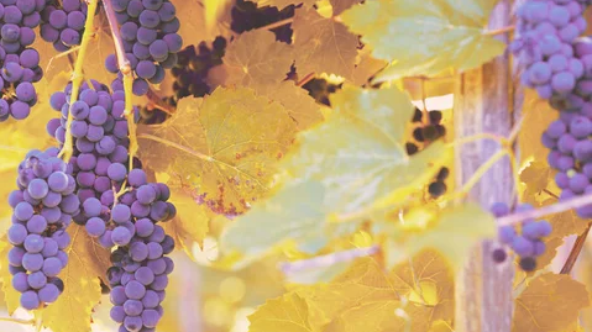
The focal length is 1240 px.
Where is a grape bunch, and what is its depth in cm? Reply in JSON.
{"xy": [11, 27], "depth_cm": 101.1}
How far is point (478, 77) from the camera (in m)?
0.849
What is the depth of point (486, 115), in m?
0.841
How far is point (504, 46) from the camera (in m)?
0.823
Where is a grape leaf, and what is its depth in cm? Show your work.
Location: (339, 173)
Endpoints: (240, 252), (413, 111)
Span in pixels = sqrt((413 - 240)^2 + (252 - 111)^2) = 223 px
Real span: about 14.5 cm
Distance from the camera = focal length * real span / span in pixels = 1240 * 14.5 / 223 = 80.6 cm
